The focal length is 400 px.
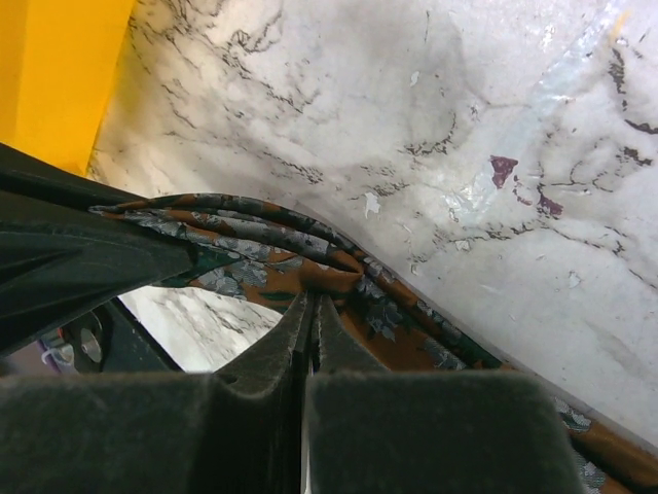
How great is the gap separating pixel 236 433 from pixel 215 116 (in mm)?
162

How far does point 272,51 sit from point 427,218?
0.09 m

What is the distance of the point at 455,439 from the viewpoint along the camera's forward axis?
1.19 inches

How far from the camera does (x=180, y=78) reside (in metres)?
0.19

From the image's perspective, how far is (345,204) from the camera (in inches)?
6.02

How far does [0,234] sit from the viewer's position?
10.5cm

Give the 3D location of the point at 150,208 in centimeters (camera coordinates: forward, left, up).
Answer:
(13.4, 6.1, 1.4)

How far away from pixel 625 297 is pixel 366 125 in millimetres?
93

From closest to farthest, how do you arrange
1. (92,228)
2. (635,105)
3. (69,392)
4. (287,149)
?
(69,392) < (635,105) < (92,228) < (287,149)

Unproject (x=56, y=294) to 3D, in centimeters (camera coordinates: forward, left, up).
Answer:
(12.9, 8.9, -1.4)

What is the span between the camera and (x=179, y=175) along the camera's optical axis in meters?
0.21

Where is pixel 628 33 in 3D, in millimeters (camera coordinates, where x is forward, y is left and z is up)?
(93, -69, 51)

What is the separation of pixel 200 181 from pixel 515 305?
0.496ft

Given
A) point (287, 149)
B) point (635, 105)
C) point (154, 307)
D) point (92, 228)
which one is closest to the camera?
point (635, 105)

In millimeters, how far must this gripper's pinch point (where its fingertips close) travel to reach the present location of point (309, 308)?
23

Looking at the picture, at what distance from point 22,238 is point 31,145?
0.424 ft

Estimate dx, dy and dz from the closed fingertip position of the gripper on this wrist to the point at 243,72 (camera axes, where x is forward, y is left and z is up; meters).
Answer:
(0.015, 0.031, 0.092)

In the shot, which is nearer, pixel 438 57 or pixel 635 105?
pixel 635 105

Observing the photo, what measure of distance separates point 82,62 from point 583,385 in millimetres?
244

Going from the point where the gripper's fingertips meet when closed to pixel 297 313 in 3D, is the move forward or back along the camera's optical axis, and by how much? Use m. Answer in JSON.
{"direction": "back", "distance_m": 0.029}

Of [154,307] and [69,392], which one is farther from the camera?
[154,307]

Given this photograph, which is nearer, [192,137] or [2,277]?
[2,277]

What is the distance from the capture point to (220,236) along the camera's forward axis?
0.447 ft

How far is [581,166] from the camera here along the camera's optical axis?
0.11 meters

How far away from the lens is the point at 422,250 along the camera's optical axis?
0.14 metres

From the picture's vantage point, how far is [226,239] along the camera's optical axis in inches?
5.37

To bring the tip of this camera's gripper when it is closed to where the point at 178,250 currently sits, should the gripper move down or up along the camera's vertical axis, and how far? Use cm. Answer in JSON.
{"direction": "up", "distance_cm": 1.9}
